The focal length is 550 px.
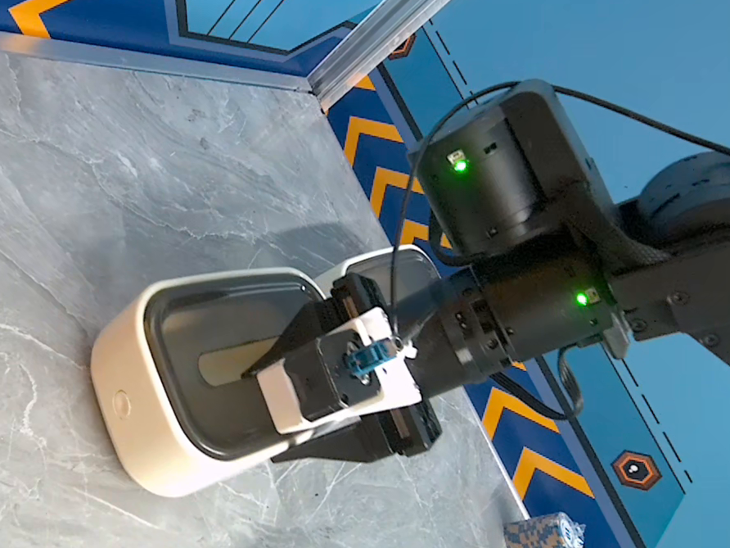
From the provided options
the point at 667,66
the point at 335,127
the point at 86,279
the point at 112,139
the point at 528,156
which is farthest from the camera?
the point at 335,127

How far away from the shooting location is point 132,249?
405mm

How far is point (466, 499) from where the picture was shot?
0.641m

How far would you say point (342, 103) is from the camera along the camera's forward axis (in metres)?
0.858

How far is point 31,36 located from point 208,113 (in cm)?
18.5

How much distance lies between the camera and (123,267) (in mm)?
390

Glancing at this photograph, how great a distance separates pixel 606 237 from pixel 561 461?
57.0 centimetres

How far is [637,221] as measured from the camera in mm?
318

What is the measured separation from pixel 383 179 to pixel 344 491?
1.562 feet

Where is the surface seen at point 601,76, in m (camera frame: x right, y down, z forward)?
(0.243, -0.201, 0.712)

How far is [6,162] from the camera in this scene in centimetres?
34.5

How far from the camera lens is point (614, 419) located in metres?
0.757

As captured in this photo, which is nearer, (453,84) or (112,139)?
(112,139)

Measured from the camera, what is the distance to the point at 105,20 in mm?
487

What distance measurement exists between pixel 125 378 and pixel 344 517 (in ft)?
0.815

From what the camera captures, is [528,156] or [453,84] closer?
[528,156]

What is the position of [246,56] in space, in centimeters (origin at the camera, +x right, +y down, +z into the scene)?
(-15.3, -25.8, 69.7)

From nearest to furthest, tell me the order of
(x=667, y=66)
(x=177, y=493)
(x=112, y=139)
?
1. (x=177, y=493)
2. (x=112, y=139)
3. (x=667, y=66)

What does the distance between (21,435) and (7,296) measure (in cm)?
8.5

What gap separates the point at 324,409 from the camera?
9.90 inches

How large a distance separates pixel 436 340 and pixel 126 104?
0.343m

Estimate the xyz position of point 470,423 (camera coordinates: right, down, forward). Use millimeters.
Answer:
(119, 172, 727)

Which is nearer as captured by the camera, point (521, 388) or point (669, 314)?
point (669, 314)
